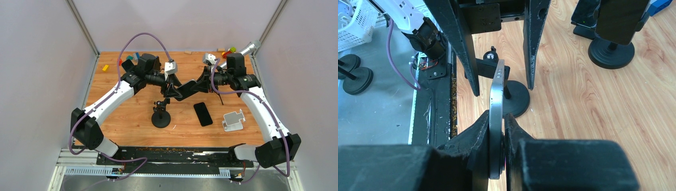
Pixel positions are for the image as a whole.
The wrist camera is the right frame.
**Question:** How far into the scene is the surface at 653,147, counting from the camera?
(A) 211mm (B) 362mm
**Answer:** B

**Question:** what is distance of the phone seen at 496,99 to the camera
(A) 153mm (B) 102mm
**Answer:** B

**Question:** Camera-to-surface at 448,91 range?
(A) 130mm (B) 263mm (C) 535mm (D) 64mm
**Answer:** C

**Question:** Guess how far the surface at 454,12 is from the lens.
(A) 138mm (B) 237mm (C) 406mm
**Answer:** A

